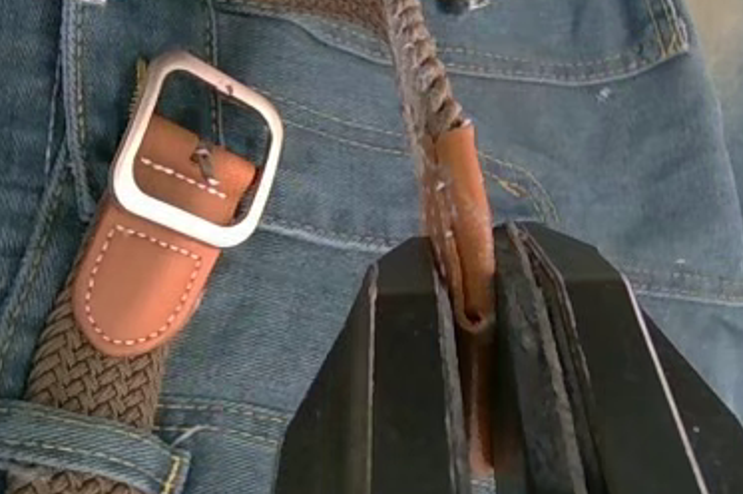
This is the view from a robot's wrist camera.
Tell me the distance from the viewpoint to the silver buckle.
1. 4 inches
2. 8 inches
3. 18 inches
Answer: 2. 8 inches
